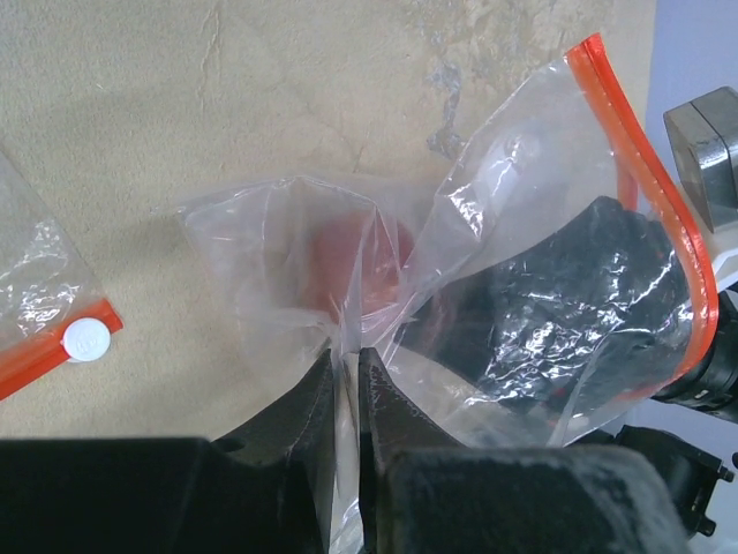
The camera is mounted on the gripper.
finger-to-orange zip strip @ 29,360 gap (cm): 10.6
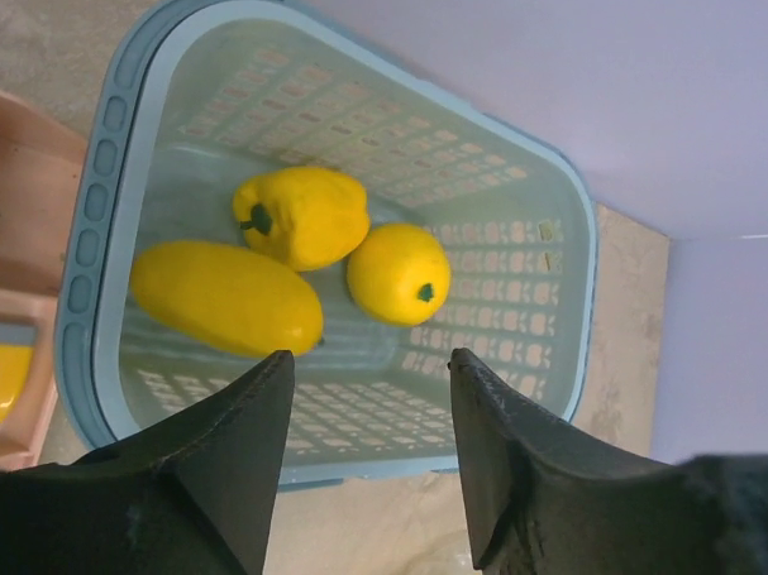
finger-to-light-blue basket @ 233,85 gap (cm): 17.7
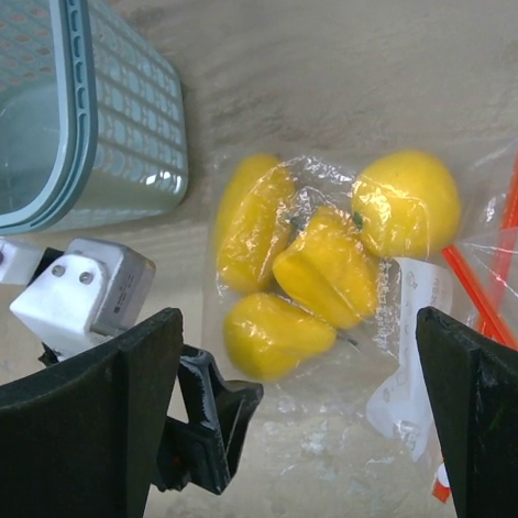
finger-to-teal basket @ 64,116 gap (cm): 19.5
